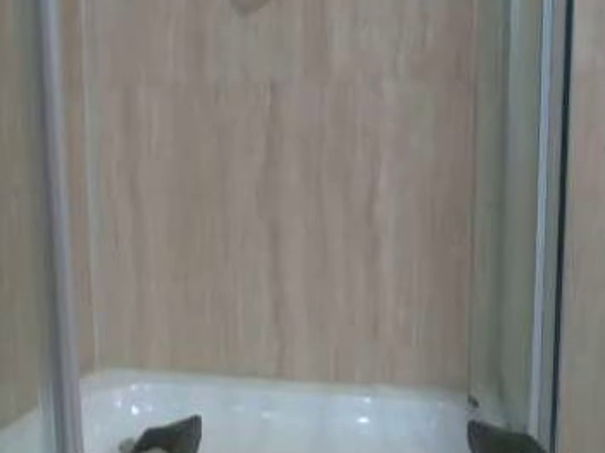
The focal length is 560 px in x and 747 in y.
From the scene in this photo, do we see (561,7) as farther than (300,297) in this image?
No

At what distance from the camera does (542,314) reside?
25.87 inches

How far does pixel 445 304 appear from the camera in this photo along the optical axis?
101.0cm

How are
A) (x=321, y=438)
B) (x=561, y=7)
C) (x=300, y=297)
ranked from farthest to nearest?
(x=300, y=297) > (x=321, y=438) > (x=561, y=7)

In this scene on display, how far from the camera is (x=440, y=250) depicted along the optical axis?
1009 millimetres

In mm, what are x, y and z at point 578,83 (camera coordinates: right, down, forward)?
(479, -185, 976)

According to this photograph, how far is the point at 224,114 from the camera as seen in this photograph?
1063mm

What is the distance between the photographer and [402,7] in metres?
1.015

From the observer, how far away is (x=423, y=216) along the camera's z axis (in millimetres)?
1013

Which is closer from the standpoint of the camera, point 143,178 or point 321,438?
point 321,438

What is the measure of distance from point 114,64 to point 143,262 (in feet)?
0.953

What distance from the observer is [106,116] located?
3.587 ft

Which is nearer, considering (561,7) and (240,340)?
(561,7)

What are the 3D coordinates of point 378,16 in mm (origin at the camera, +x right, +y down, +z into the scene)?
(137, -283, 1021)

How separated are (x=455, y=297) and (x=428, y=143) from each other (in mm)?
212

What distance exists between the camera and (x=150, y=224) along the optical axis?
1087 millimetres

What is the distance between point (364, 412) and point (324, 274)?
0.200 m

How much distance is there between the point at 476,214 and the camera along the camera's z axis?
3.287 feet

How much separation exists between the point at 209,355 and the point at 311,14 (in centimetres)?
51.6

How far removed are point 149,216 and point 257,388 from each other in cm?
32.4

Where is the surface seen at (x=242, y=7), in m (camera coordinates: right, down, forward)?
(-0.112, -0.303, 1.055)

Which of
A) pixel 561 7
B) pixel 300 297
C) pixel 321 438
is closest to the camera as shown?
pixel 561 7

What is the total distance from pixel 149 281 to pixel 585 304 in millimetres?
804
